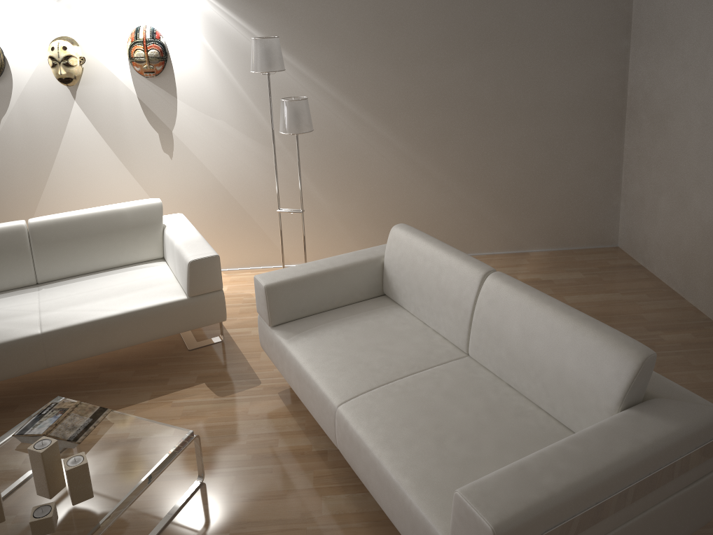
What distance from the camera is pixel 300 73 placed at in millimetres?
4011

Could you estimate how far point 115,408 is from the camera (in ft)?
10.1

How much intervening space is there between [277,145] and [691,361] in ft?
9.12

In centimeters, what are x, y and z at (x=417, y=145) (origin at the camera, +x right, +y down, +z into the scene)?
(43, -86, 425)

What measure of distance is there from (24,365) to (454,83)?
119 inches

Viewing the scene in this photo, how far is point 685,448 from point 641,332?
5.73 feet

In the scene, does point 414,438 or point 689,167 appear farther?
point 689,167

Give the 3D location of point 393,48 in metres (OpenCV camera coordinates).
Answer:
(0.25, -1.47, 3.98)

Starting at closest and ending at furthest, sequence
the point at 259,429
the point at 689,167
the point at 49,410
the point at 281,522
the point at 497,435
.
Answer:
1. the point at 497,435
2. the point at 281,522
3. the point at 49,410
4. the point at 259,429
5. the point at 689,167

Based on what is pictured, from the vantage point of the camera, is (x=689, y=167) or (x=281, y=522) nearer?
(x=281, y=522)

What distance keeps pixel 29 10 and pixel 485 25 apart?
9.84 feet

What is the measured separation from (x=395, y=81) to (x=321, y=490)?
2.64 m

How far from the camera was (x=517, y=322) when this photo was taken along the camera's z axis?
232 cm

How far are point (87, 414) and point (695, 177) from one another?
11.0ft

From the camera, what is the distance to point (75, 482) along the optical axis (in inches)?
83.9

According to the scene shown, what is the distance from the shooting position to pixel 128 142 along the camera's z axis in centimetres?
414

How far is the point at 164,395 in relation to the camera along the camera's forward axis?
3.15 m

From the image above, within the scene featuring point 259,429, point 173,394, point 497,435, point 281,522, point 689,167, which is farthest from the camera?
point 689,167

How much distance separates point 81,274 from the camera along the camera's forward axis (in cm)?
356

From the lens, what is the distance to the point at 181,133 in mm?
4134

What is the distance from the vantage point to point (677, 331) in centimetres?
347

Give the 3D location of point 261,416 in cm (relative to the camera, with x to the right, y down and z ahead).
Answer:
(-44, 67, 296)
